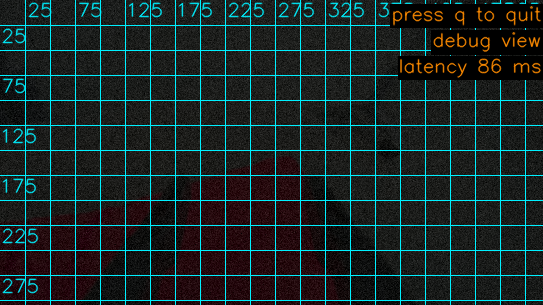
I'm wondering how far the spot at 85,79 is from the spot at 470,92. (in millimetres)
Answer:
Just about 1525 mm.
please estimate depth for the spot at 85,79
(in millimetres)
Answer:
It's about 556 mm away.
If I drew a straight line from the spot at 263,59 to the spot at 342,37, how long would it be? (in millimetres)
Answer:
Around 230 mm, point to point.
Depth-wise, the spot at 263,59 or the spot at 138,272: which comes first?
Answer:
The closer one is the spot at 138,272.
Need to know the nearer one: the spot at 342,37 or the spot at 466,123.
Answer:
The spot at 342,37 is nearer.
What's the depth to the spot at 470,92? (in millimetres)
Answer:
Estimated at 1389 mm.
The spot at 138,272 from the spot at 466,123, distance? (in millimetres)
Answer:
Around 1446 mm, point to point.
